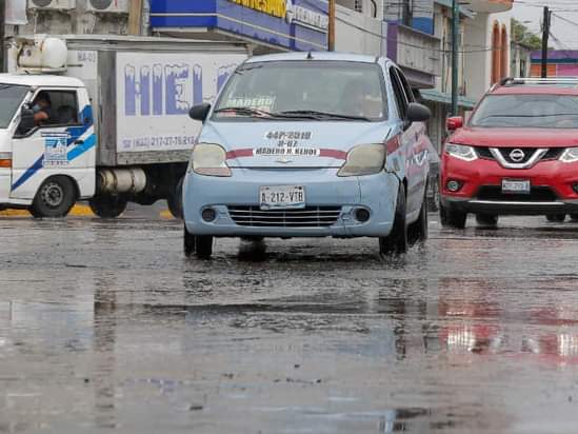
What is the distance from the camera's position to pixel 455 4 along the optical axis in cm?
5656

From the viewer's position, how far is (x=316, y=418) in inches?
222

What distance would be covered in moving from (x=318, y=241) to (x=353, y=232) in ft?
9.31

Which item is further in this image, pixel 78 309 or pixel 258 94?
pixel 258 94

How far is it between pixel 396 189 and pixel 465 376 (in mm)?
6660

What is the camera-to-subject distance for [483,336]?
802 centimetres

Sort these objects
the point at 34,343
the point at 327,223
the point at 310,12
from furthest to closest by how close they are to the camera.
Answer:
the point at 310,12 → the point at 327,223 → the point at 34,343

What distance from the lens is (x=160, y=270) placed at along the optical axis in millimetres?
12057

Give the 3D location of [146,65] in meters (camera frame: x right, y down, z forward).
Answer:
(-1.99, -2.12, 23.54)

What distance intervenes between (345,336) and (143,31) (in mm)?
31676

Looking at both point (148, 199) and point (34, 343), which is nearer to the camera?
point (34, 343)

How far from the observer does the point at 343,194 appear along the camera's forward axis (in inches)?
501

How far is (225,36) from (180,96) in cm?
1575

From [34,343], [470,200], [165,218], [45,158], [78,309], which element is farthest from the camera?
[165,218]

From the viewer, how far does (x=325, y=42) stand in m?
49.9

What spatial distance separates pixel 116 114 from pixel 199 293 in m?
13.0

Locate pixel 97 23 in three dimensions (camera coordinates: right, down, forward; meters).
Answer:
(-4.44, -4.49, 39.07)

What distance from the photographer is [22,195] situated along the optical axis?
21492mm

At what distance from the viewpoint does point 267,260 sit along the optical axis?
13055mm

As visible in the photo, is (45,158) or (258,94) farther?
(45,158)

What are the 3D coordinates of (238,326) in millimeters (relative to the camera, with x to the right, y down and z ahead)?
(-253, 547, 8403)

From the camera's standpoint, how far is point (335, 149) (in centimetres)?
1288

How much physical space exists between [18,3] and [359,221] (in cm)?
1630
